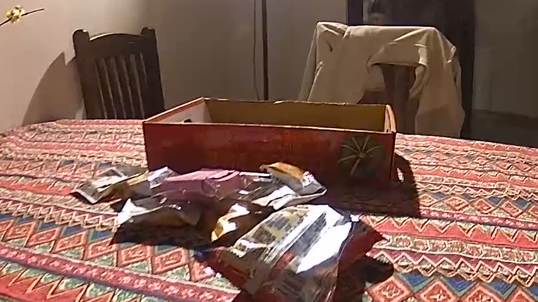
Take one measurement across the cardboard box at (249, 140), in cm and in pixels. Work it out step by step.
Physical size ≈ 31.9 cm
Edges: (144, 137), (394, 146)
Apparent size = sqrt((394 - 144)^2 + (146 - 137)^2) = 250 px
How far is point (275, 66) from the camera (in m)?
1.963
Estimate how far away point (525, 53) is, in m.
1.721
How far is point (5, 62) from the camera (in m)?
0.874
